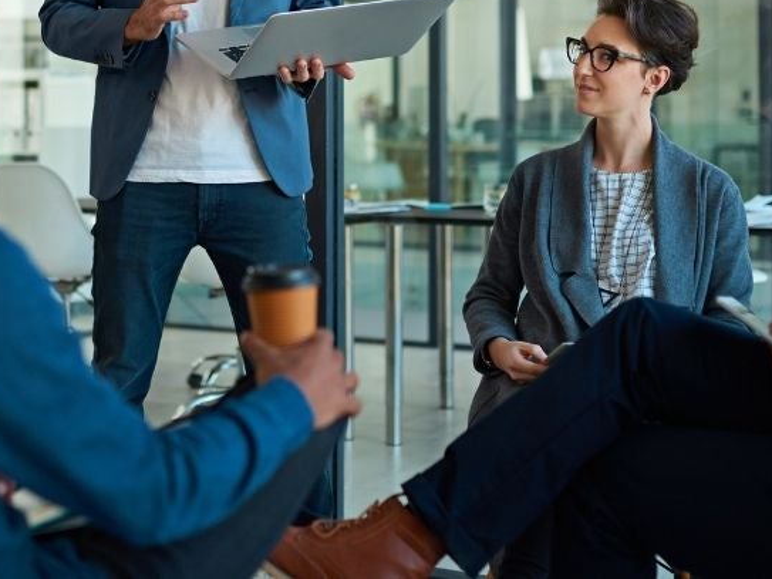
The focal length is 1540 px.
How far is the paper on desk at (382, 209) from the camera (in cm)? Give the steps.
Endpoints: (344, 207), (420, 207)
True size ≈ 21.3 cm
Size in pixels = 420 - 344 = 76 px
Distance = focal length * true size / size in pixels = 1540 * 21.3 / 76 = 431.6 cm
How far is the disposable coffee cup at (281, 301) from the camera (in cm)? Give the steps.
Endpoints: (282, 265), (282, 348)
True size ≈ 8.5 cm
Size in pixels = 348 - 265 = 83 px
Distance = focal length * true size / size in pixels = 1540 * 8.5 / 83 = 157.7 cm
